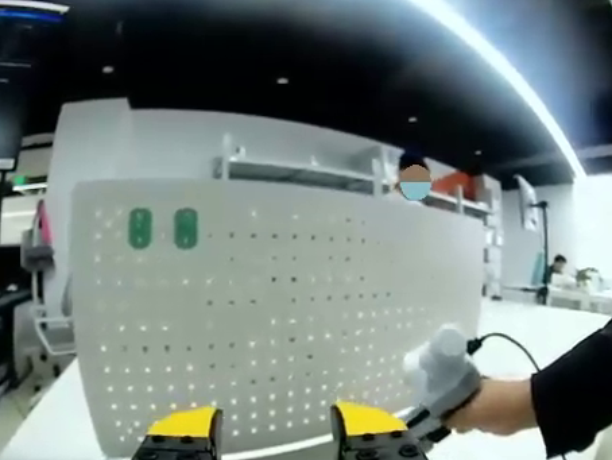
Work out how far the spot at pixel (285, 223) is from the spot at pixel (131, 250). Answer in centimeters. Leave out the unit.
18.2
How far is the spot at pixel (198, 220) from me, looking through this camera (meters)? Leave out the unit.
0.303
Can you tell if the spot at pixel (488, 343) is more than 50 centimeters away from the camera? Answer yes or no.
yes
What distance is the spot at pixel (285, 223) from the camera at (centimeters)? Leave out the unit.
34.6
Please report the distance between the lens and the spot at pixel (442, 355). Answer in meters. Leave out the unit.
0.225
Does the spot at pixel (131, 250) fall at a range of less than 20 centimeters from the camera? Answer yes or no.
no
